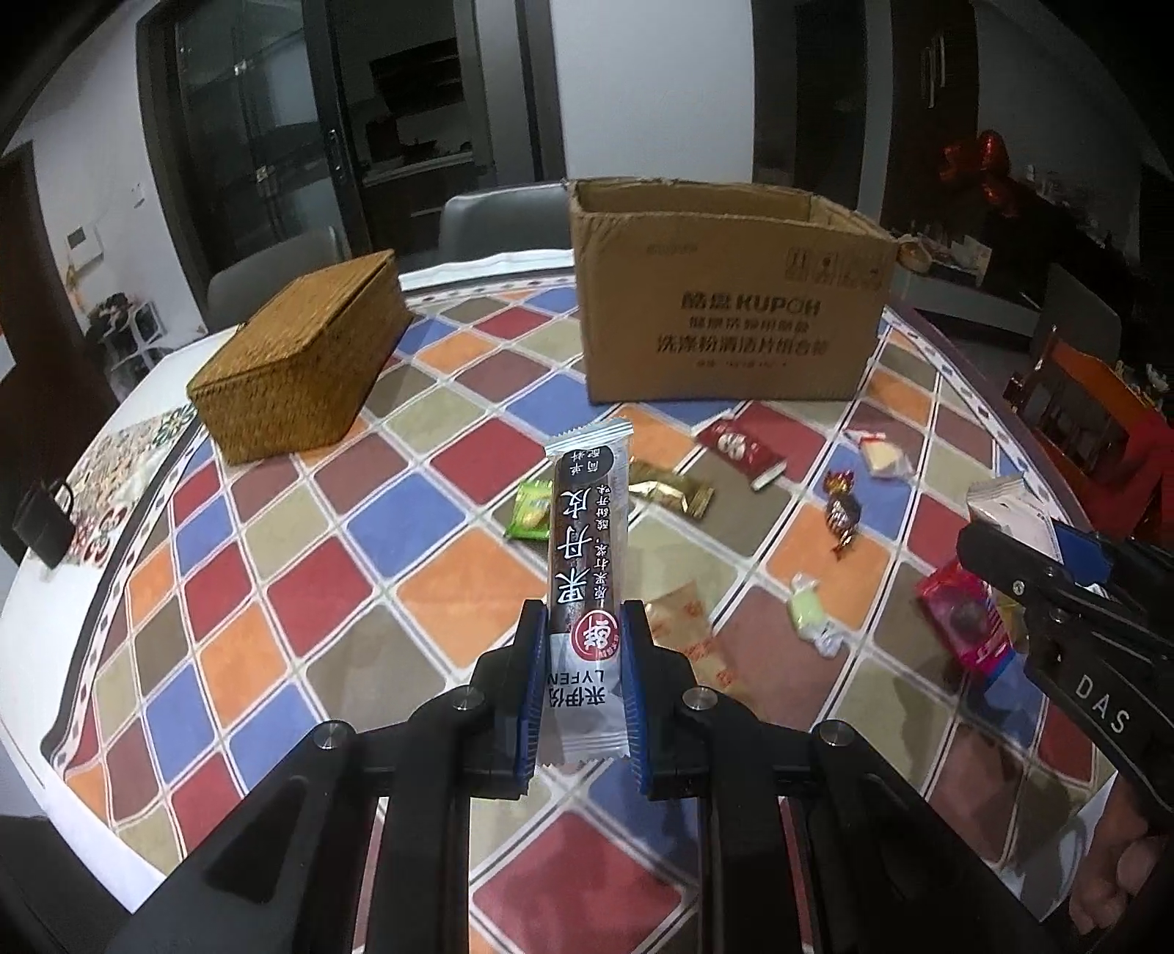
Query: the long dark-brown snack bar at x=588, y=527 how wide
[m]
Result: I'd say 0.020m.
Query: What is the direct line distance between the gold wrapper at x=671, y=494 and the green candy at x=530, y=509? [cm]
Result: Looks like 8.5cm.
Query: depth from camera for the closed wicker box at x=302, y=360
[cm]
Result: 28.9cm from the camera.
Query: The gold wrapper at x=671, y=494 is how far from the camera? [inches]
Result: 10.6in from the camera.
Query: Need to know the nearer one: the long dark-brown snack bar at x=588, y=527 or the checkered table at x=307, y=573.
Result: The nearer one is the long dark-brown snack bar.
